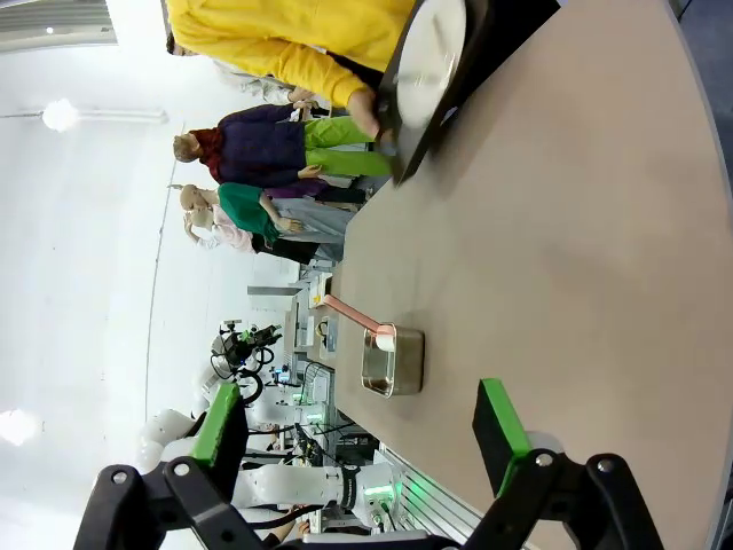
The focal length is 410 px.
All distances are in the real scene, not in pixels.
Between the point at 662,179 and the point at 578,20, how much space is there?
0.23m

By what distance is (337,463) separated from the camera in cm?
211.2

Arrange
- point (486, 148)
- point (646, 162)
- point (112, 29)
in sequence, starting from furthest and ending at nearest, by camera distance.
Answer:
point (112, 29) → point (486, 148) → point (646, 162)

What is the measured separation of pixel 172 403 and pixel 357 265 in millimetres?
3761

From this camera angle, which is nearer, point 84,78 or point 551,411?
point 551,411

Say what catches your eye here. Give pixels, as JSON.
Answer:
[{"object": "plate", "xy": [433, 48]}]

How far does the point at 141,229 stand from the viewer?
3978mm

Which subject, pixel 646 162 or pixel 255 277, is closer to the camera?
pixel 646 162

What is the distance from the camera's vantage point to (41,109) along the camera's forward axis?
3.42 m

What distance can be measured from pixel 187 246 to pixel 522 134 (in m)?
4.22

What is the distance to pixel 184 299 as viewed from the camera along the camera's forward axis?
4090mm

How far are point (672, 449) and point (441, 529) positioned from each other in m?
0.71

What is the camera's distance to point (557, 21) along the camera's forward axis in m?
0.39

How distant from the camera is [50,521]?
3366 mm

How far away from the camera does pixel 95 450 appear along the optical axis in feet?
12.16

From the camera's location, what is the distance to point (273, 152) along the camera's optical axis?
8.586 feet

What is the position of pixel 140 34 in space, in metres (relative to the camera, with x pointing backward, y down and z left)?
(-2.934, -2.263, 2.086)

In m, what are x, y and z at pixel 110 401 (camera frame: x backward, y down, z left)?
(-3.793, 1.302, 2.794)
